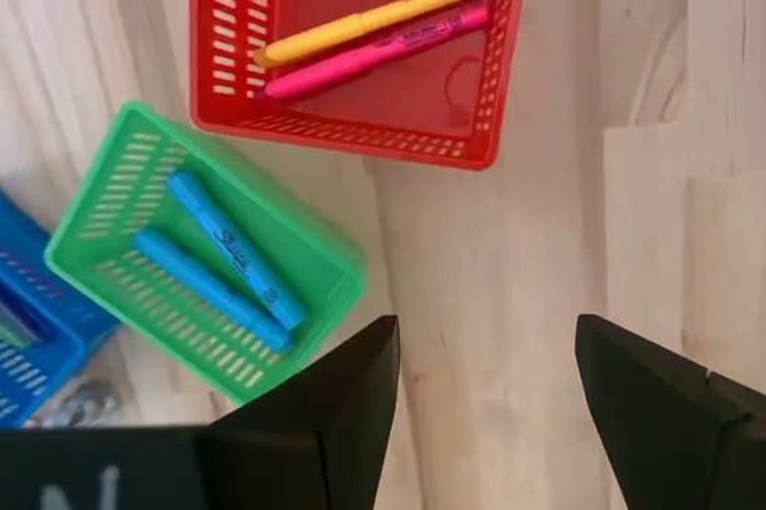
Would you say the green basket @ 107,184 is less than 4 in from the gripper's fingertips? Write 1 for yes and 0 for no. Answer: 0
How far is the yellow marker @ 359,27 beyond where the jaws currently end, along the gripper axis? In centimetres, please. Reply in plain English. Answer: Ignoring sideways offset, the yellow marker @ 359,27 is ahead of the fingertips along the tool axis by 17.7 cm.
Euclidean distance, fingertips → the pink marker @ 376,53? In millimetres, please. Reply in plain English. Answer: The Euclidean distance from the gripper fingertips to the pink marker @ 376,53 is 199 mm.
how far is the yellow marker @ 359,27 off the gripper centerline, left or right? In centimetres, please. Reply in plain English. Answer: To line the gripper up with the yellow marker @ 359,27, it needs to move 6.0 cm to the left.
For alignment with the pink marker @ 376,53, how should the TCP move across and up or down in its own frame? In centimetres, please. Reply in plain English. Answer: The sideways and vertical offset from the gripper's axis to the pink marker @ 376,53 is 5.1 cm to the left and 7.6 cm up.
